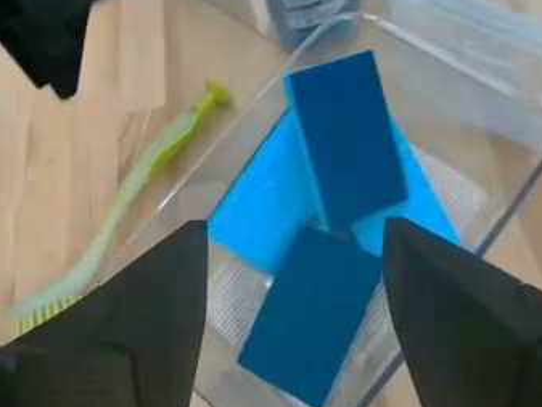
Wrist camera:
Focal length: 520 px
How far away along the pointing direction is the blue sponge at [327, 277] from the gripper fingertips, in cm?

Approximately 19.8 centimeters.

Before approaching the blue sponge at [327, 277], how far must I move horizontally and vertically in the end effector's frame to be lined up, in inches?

Move the gripper 1.6 inches right and 5.6 inches down.

